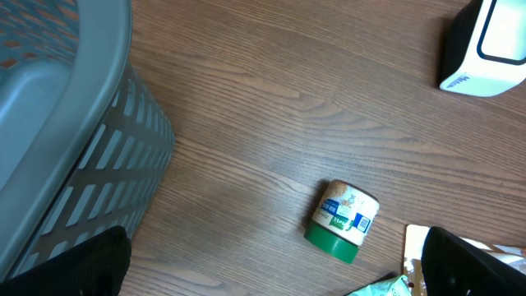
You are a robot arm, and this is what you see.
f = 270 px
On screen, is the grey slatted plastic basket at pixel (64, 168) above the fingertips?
Yes.
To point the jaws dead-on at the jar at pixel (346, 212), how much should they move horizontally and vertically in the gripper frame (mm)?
The gripper should go 96mm to the right and 130mm down.
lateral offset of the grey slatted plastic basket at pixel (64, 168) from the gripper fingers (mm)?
Something like 73mm to the left.
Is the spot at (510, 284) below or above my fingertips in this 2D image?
The spot at (510, 284) appears below the fingertips in the 2D image.
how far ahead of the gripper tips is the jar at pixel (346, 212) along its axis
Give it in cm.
Something like 17.4cm.
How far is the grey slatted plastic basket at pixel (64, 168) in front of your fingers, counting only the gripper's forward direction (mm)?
Around 13mm forward.
